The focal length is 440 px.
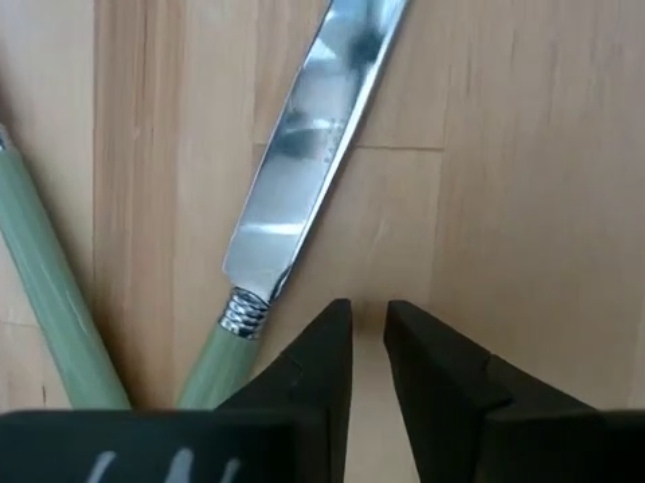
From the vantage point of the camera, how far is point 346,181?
0.293 ft

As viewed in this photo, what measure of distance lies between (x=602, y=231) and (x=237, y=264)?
75mm

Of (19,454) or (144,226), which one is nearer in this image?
(19,454)

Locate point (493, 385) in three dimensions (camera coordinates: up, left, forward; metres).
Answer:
(-0.021, -0.025, 0.062)

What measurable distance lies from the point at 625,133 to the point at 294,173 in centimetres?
6.5

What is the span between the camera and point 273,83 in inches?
3.55

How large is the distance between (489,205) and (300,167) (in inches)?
1.50

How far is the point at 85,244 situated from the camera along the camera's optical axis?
10.1 cm

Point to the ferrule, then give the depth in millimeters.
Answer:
(246, 311), 91 millimeters

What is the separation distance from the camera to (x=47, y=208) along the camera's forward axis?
10.3 cm

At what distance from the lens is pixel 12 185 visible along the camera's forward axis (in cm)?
9.9

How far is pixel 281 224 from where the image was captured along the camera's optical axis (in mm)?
89

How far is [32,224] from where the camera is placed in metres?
0.10

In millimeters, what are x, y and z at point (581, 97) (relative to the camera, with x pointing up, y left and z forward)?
(28, -51, 85)

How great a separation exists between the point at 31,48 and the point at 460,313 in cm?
11.2

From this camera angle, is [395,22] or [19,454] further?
[395,22]

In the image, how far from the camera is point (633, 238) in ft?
0.28
